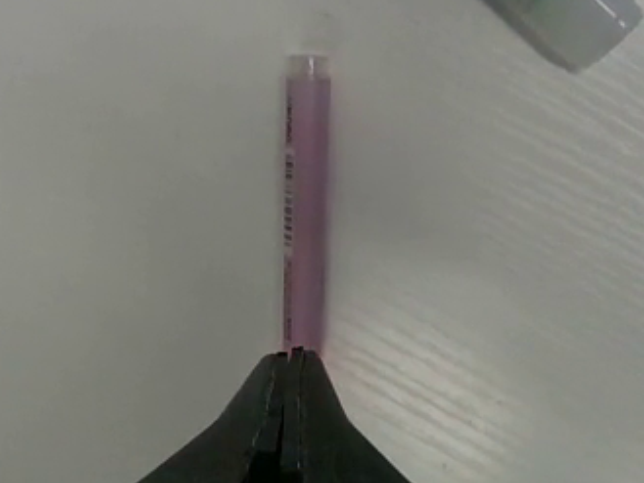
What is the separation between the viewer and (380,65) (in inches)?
7.80

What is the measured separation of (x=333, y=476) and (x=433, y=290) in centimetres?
12.7

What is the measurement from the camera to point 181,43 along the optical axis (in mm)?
207

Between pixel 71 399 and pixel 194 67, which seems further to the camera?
pixel 71 399

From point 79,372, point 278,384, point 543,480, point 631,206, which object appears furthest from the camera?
point 79,372

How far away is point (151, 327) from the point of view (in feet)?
0.75

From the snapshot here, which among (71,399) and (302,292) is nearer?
(302,292)

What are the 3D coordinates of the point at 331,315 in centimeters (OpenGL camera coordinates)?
(0.3, -2.1, -21.6)

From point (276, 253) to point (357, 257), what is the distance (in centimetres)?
2.2

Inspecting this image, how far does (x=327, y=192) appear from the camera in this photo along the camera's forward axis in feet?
0.68

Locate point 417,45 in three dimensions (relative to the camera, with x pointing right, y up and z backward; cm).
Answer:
(2.4, 4.9, -19.5)

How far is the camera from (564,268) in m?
0.20

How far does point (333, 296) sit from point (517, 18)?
0.282ft

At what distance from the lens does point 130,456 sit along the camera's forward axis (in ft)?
0.79

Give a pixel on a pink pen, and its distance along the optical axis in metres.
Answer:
[304,206], 0.205 metres

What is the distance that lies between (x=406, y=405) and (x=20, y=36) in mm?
149

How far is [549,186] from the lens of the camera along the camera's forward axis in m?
0.20

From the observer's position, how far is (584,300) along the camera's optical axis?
20.1cm
